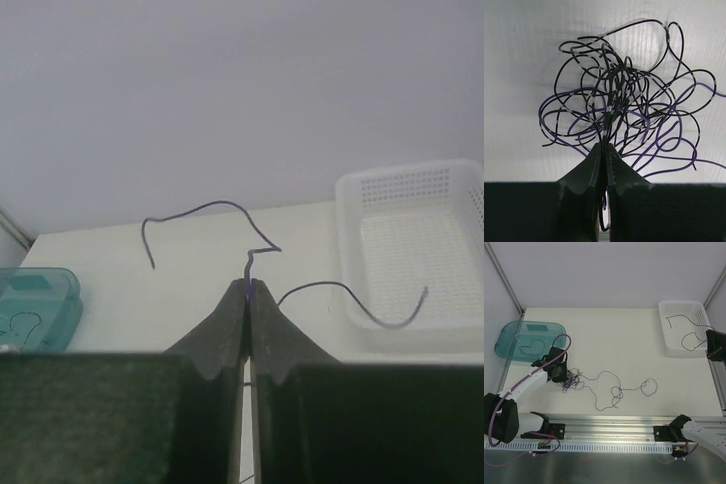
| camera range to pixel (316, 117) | 29.2 in |
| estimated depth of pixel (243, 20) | 24.8 in |
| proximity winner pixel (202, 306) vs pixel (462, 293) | Pixel (462, 293) |
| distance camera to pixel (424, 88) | 26.4 in |
